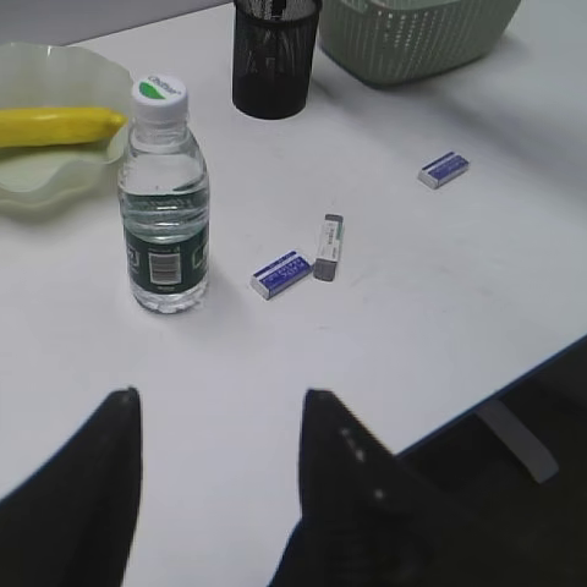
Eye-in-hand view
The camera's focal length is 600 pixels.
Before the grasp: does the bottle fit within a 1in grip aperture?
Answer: no
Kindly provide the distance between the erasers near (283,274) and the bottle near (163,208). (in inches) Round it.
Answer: 5in
